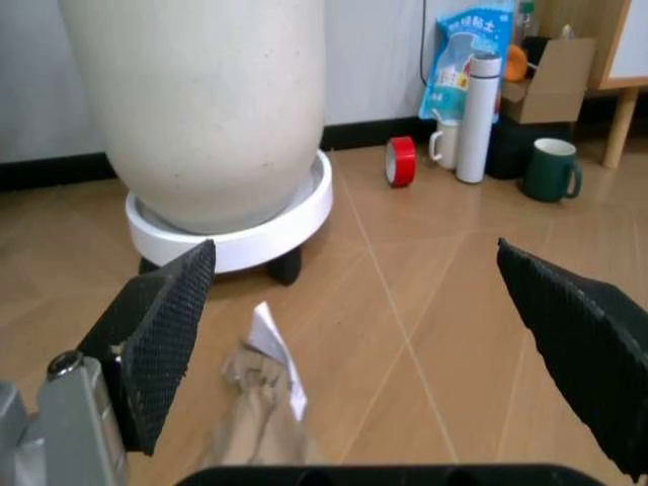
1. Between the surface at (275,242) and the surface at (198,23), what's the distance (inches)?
About 9.7 inches
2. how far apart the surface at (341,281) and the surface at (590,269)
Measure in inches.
About 17.5 inches
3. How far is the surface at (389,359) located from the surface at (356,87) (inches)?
About 27.2 inches
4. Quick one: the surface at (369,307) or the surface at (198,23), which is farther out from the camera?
The surface at (369,307)
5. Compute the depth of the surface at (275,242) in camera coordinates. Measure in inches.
About 20.4 inches
